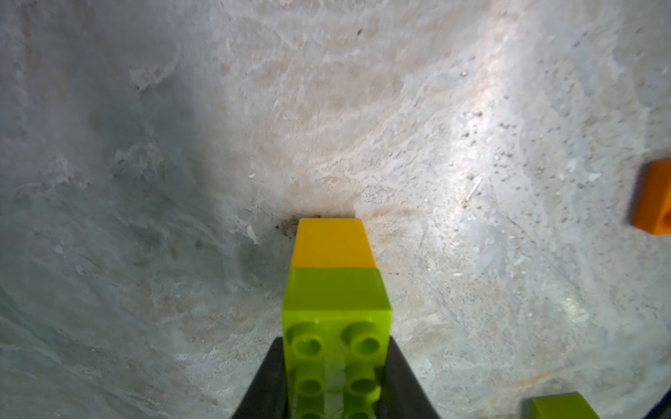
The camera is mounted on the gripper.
Please tell me the depth of the yellow brick located at (331,241) as seen from the camera.
Answer:
Maybe 99 millimeters.
Please tell me the depth of the long lime green lego brick located at (336,348) as seen from the camera.
Answer:
Maybe 70 millimeters.
Please tell me the depth of the spot at (315,215) as seen from the camera.
Answer:
Maybe 123 millimeters.
Please tell me the depth of the spot at (174,293) as seen from the camera.
Answer:
Maybe 152 millimeters.
Please tell me the depth of the spot at (314,125) as seen from the camera.
Answer:
Maybe 104 millimeters.
Please tell me the depth of the spot at (503,170) as seen from the camera.
Answer:
Maybe 109 millimeters.
Estimate the distance from the camera to the spot at (389,149).
Answer:
Somewhere near 107 millimeters.
